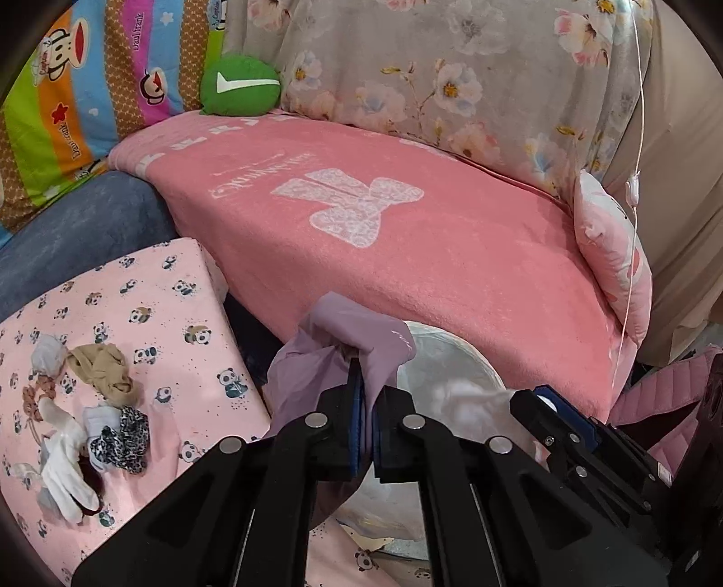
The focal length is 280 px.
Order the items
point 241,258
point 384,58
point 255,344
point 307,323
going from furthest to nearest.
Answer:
point 384,58 > point 255,344 > point 241,258 > point 307,323

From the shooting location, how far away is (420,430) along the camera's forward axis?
7.4cm

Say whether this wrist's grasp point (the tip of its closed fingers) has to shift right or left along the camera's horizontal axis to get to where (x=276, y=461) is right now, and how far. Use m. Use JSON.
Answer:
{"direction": "left", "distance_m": 0.023}

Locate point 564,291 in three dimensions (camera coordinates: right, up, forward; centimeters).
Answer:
(35.3, 0.8, 41.2)

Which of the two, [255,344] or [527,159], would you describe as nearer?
[255,344]

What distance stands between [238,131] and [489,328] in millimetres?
837

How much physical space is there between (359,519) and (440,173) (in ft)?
2.35

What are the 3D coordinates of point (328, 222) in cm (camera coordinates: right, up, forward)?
(-5.8, 10.8, 39.8)

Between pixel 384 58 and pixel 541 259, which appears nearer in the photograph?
pixel 541 259

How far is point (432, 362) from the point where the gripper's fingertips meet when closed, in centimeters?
25.7

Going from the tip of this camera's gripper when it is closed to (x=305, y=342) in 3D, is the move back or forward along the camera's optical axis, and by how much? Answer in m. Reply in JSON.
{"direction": "forward", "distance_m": 0.021}

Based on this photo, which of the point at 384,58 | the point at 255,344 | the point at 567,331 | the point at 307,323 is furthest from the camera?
the point at 384,58

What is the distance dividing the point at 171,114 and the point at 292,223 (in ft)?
3.04

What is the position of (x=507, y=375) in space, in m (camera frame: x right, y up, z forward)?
(0.186, -0.107, 0.328)

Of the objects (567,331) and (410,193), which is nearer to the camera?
(567,331)

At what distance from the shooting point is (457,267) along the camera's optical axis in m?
0.40

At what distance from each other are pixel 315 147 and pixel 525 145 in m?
0.61

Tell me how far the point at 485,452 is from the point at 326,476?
0.147 feet

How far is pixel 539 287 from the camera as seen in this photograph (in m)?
0.40

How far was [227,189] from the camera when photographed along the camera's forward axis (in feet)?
1.41

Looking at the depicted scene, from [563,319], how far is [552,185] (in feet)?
1.90

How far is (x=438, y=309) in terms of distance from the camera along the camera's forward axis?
1.107 feet

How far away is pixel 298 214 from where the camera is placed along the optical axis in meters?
0.40

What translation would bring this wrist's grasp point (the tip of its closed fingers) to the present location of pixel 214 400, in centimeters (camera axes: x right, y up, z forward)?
(-15.3, -6.9, 10.3)

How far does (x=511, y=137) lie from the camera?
657 mm

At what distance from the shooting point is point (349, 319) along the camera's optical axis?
5.37 inches

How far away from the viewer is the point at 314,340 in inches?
5.82
